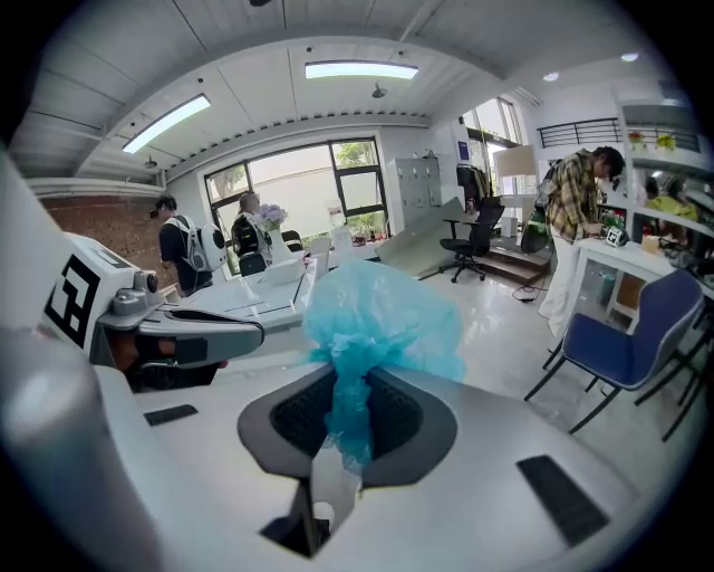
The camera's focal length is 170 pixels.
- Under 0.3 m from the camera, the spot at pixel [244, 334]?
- yes
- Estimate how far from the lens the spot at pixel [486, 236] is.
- approximately 172.0 cm
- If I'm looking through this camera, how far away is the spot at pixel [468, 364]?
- approximately 90.9 cm
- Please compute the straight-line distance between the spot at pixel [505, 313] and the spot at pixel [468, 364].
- approximately 75.8 cm
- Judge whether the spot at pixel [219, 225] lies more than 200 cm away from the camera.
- yes
